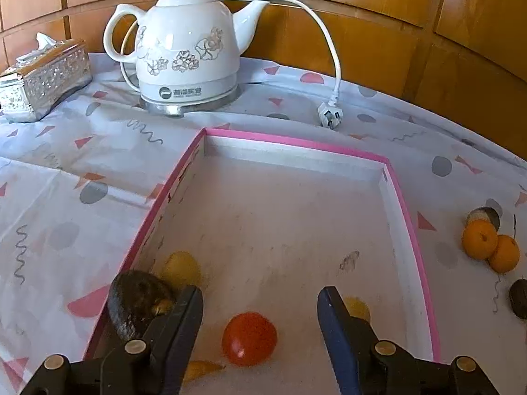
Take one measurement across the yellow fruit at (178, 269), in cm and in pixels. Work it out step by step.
Physical size ≈ 2.6 cm
Edges: (159, 272), (200, 267)
Apparent size = √((200 - 159)² + (272 - 267)²) = 41 px
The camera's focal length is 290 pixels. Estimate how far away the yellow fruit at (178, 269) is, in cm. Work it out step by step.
Distance = focal length · physical size / apparent size = 290 · 2.6 / 41 = 18.4 cm
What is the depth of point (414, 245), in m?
0.18
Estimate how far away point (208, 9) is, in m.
0.28
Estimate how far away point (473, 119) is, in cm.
38.5
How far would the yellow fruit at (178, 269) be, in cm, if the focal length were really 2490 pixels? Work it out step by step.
Distance = focal length · physical size / apparent size = 2490 · 2.6 / 41 = 157.9 cm
